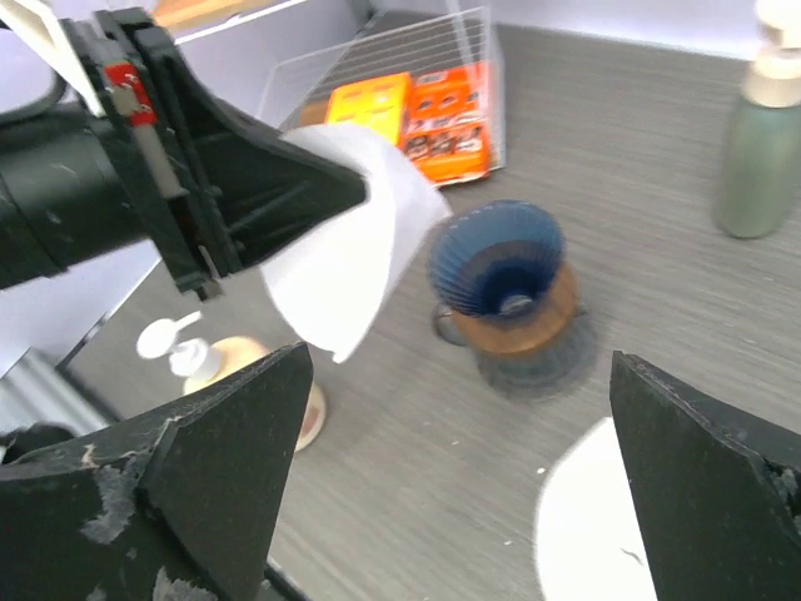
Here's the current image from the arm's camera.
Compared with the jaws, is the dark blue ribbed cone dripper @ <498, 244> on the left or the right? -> right
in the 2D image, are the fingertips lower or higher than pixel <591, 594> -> higher
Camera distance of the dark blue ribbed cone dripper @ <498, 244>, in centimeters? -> approx. 41.4 centimeters
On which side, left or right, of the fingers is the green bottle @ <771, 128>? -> right
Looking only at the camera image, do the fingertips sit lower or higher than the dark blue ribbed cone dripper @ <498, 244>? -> lower
